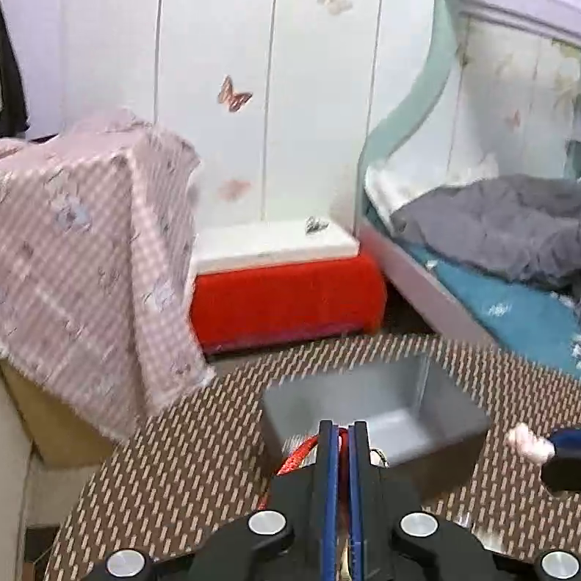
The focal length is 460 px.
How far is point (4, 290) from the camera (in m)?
0.774
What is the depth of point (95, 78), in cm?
117.5
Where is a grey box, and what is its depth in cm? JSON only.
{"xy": [427, 427], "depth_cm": 36.9}
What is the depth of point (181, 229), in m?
1.263
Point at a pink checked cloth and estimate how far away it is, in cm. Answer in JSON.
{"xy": [65, 242], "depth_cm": 78.2}
